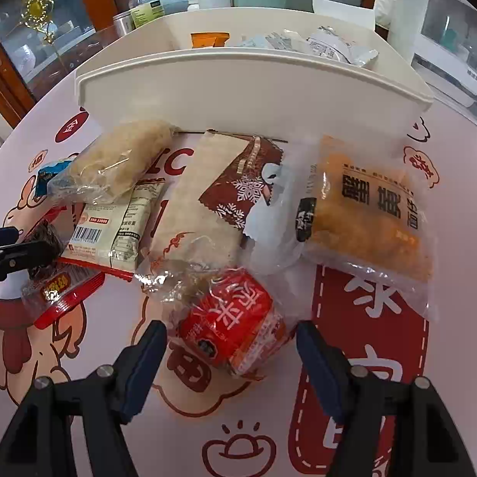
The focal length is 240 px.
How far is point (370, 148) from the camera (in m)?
0.15
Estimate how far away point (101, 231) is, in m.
0.14
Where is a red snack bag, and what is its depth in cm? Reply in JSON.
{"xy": [235, 326], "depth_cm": 10.1}
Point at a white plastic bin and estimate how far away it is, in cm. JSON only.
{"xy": [283, 95], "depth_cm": 13.1}
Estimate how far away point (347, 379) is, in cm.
7.1
